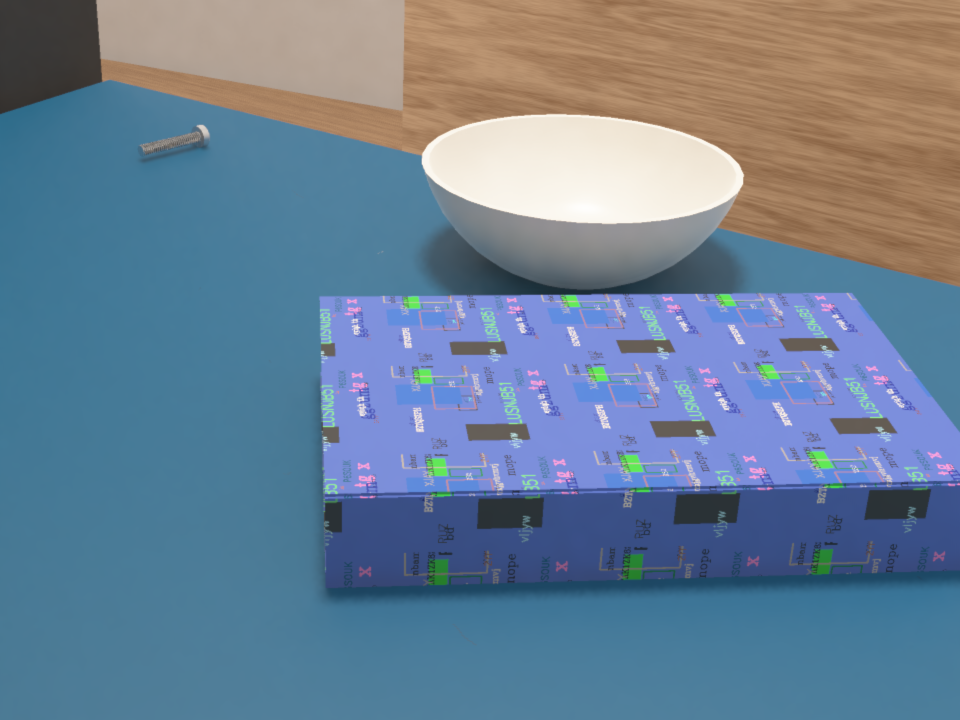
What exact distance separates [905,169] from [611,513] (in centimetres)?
63.2

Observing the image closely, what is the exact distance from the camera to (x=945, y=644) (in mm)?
442

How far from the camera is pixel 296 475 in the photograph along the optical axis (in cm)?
51.2

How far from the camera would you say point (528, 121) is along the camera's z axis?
72.1 centimetres

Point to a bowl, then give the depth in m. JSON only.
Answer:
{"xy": [580, 187], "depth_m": 0.723}

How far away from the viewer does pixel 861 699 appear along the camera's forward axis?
0.42 meters

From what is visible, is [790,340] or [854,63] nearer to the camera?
[790,340]

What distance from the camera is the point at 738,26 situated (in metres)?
1.04

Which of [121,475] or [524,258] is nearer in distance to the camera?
[121,475]

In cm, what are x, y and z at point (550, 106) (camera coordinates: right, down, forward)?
(5.2, -18.8, 113.6)

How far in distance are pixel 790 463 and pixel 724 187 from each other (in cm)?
23.1

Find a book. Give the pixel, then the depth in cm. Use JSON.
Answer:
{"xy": [626, 440], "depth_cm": 47.6}

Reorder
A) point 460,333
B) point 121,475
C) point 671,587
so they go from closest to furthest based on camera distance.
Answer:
1. point 671,587
2. point 121,475
3. point 460,333

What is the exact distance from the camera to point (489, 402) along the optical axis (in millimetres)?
495

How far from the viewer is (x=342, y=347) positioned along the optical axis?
0.53 meters

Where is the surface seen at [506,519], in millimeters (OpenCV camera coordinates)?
(8, 47, 451)

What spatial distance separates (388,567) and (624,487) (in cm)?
7.4

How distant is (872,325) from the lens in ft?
1.84

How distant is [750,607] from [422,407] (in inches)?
4.71
